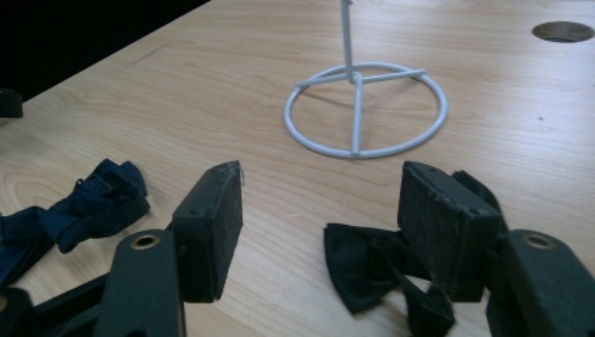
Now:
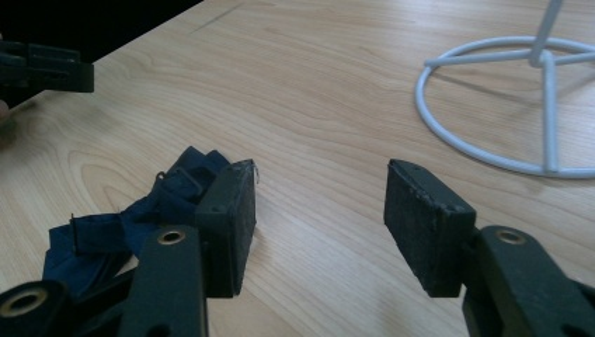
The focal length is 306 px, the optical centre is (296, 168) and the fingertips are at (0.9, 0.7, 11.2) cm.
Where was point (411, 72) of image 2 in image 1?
[287, 92]
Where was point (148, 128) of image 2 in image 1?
[76, 149]
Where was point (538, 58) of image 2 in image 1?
[352, 78]
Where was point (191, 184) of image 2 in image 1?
[103, 185]
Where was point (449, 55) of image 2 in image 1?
[314, 78]
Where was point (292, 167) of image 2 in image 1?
[186, 169]
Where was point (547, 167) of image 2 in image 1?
[352, 151]
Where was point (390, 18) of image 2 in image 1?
[282, 51]
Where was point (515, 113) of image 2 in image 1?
[349, 117]
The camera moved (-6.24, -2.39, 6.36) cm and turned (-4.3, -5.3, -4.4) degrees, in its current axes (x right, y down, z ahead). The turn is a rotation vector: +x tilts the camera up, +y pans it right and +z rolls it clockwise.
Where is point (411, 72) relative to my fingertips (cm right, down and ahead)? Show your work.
In image 1: (287, 92)
Lens distortion: small
Without the rotation = (287, 92) rotated by (4.3, 5.3, 4.4) degrees = (322, 68)
Shift in x = 322 - 411 = -89 px
Pixels from centre = 322 - 296 = 26 px
Depth = (focal length · move right - pixels from centre · move ahead) / shift = (306 · (-6.24) - 26 · 6.36) / (-89) = (-1909.44 - 165.36) / (-89) = -2074.8 / (-89) = 23.3 cm
Right of the camera = (x - centre x) · depth / focal length = (411 - 296) · 23.3 / 306 = 8.8 cm
Down from the camera = (y - centre y) · depth / focal length = (72 - 168) · 23.3 / 306 = -7.3 cm
From the fingertips = (right, down, depth) - fingertips = (8.8, -7.3, 23.3) - (0.9, 0.7, 11.2) = (7.9, -8.0, 12.1) cm
Would the fingertips close on that exact spot? no
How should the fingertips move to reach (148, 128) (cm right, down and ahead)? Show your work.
In image 1: (76, 149)
Lens distortion: small
Without the rotation = (76, 149) rotated by (4.3, 5.3, 4.4) degrees = (117, 113)
Shift in x = 117 - 148 = -31 px
Pixels from centre = 117 - 296 = -179 px
Depth = (focal length · move right - pixels from centre · move ahead) / shift = (306 · (-6.24) - (-179) · 6.36) / (-31) = (-1909.44 - (-1138.44)) / (-31) = -771 / (-31) = 24.9 cm
Right of the camera = (x - centre x) · depth / focal length = (148 - 296) · 24.9 / 306 = -12.0 cm
Down from the camera = (y - centre y) · depth / focal length = (128 - 168) · 24.9 / 306 = -3.3 cm
From the fingertips = (right, down, depth) - fingertips = (-12.0, -3.3, 24.9) - (0.9, 0.7, 11.2) = (-12.9, -4.0, 13.7) cm
Would the fingertips close on that exact spot? no
